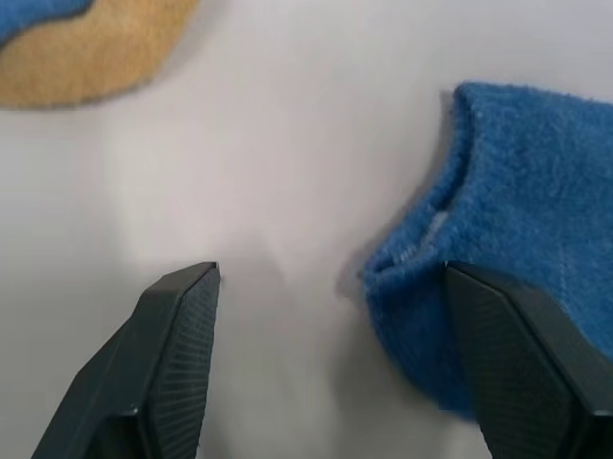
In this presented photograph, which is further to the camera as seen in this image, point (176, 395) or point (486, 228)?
point (486, 228)

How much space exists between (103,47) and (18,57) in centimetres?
1.8

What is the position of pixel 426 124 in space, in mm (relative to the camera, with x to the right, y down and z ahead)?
(31, -27, 122)

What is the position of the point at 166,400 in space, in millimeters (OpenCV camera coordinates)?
(-20, 24, 64)

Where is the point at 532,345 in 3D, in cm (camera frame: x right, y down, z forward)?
(3.3, 1.7, 6.8)

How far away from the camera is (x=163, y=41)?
0.111m

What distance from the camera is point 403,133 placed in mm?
121

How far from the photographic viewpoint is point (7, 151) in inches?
3.96

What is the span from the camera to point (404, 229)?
0.355ft

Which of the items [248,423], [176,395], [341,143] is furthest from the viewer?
[341,143]

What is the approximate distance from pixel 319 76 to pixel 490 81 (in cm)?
4.5

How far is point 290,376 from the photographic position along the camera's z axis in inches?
3.81

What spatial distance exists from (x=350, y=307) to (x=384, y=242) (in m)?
0.017

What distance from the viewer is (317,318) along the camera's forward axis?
10.2 centimetres

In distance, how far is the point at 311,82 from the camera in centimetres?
12.3

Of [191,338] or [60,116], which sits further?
[60,116]

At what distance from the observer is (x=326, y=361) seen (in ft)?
0.324

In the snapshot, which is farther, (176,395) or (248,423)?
(248,423)

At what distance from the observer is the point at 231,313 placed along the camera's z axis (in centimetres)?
10.0

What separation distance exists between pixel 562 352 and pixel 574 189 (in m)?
0.061

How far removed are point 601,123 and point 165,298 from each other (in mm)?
115

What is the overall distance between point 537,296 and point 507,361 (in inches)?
0.49

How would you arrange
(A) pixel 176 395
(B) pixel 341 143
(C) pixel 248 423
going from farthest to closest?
(B) pixel 341 143, (C) pixel 248 423, (A) pixel 176 395
